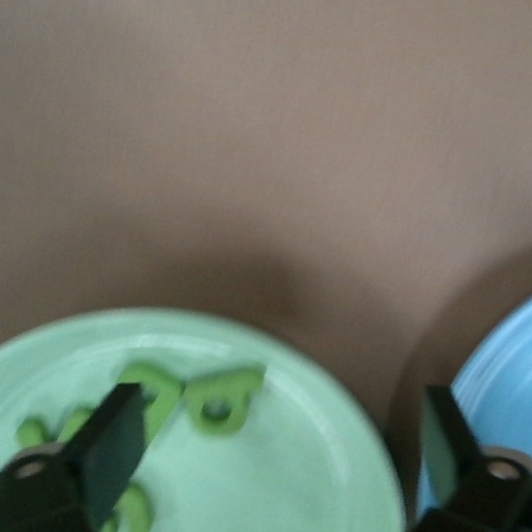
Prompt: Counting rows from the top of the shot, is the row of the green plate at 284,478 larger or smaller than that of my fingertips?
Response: larger

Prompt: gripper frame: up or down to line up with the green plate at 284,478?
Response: down

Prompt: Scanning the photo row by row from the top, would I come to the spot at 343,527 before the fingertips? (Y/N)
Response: N

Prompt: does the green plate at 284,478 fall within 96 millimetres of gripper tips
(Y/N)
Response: Y

